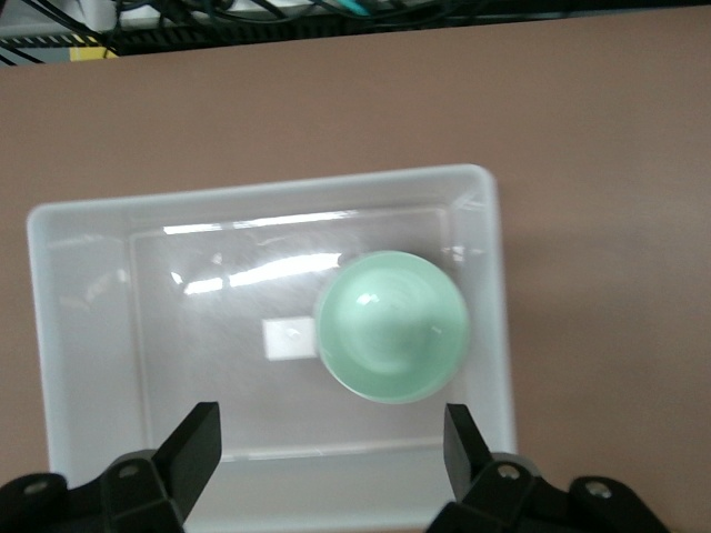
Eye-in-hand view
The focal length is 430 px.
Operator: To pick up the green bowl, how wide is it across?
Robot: Approximately 0.126m
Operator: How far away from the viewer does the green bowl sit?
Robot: Approximately 0.388m
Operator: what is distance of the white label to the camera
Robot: Approximately 0.393m
